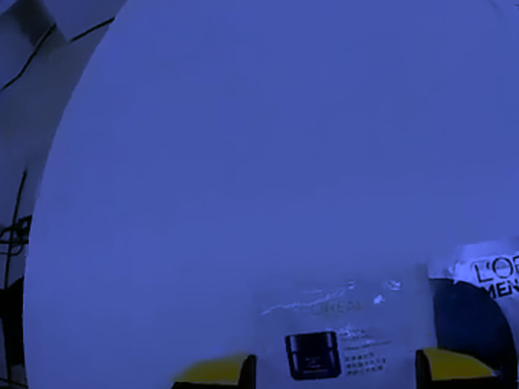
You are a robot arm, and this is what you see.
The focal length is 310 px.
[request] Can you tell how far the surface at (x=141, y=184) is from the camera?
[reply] 175 mm
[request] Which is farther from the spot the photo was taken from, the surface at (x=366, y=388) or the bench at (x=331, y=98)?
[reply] the bench at (x=331, y=98)
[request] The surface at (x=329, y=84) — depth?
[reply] 176 mm
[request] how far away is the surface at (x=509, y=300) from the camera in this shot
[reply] 99 mm
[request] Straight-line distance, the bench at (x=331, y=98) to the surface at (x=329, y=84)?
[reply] 11 mm
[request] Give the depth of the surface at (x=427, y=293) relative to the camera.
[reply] 114 mm
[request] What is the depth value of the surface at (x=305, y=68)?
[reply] 187 mm
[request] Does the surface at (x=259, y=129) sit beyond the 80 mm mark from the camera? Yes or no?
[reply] yes
